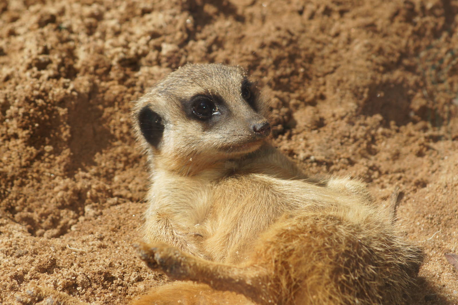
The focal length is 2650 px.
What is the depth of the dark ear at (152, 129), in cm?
139.3
